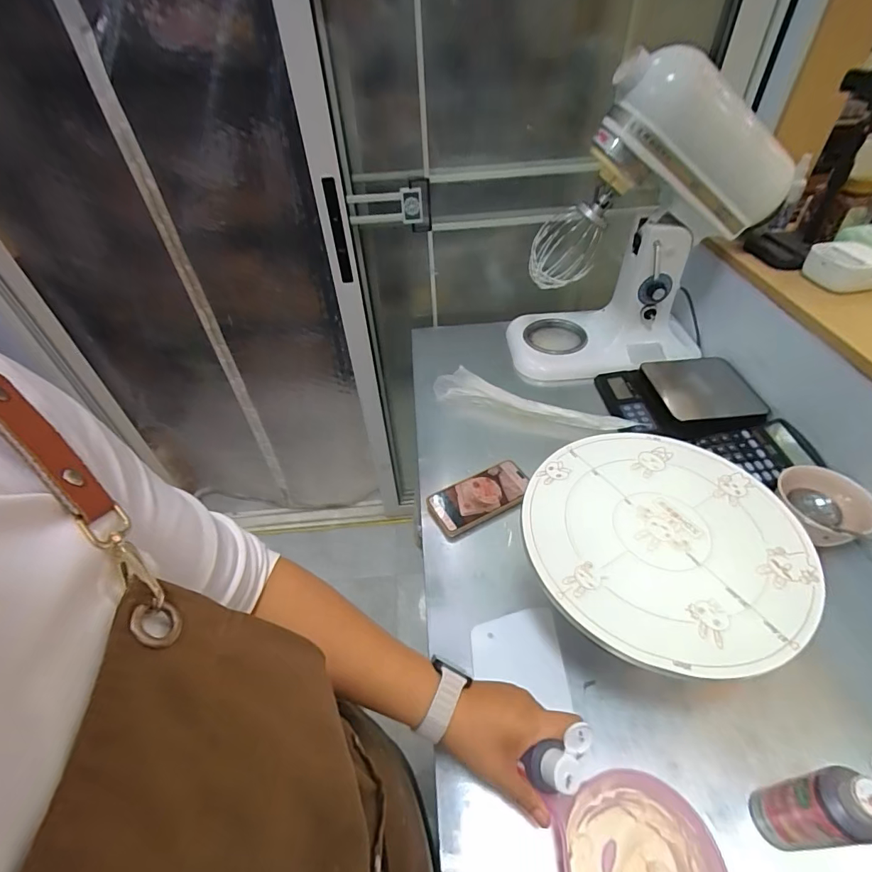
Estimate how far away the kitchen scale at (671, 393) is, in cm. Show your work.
Endpoints: (604, 404), (757, 392)
True span ≈ 27.5 cm
Span in pixels = sqrt((757 - 604)^2 + (404 - 392)^2) = 153 px
Focal length ≈ 440 px
Depth = focal length * true span / span in pixels = 440 * 27.5 / 153 = 79.1 cm
